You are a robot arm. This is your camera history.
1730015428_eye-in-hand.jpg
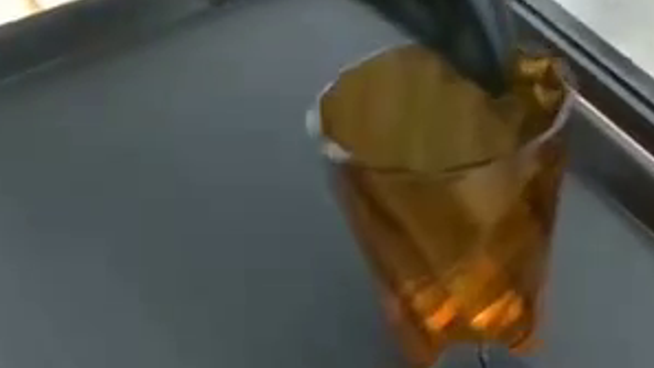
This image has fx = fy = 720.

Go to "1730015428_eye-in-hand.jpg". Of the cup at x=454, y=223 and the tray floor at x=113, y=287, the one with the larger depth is the tray floor.
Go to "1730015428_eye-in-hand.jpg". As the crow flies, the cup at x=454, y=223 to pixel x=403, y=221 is 1.8 cm.
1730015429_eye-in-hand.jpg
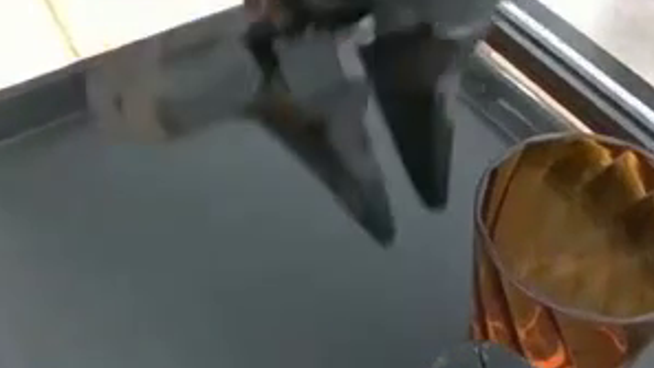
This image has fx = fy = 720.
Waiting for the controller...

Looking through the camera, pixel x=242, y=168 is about 44.5 cm away.
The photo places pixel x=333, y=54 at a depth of 25.5 cm.
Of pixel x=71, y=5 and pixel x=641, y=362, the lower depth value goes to pixel x=641, y=362.
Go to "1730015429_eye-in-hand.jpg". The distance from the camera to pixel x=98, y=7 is 56.1 cm.
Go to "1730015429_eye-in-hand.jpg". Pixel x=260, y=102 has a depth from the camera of 24.5 cm.
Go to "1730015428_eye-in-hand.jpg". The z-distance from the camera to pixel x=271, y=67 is 46.5 cm.
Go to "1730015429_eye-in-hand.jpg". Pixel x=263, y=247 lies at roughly 40.3 cm from the camera.
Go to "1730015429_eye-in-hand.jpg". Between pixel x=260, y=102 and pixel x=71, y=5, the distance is 37.3 cm.
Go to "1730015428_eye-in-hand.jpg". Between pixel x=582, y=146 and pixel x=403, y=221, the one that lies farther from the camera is pixel x=582, y=146.
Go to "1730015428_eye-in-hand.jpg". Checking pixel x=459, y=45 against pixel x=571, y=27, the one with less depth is pixel x=459, y=45.
